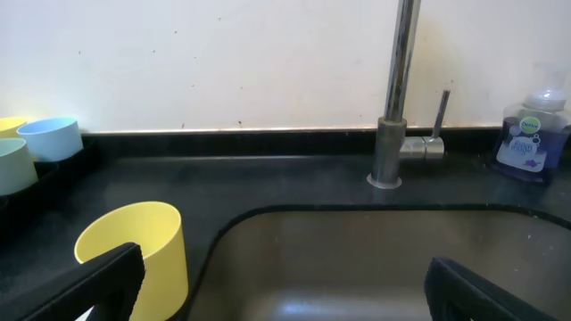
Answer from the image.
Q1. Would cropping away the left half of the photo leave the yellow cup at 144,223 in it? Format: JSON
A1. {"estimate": "no"}

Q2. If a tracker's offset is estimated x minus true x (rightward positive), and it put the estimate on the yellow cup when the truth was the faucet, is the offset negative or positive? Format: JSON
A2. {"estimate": "negative"}

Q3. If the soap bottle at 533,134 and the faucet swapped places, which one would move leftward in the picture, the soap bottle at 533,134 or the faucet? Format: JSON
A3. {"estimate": "the soap bottle"}

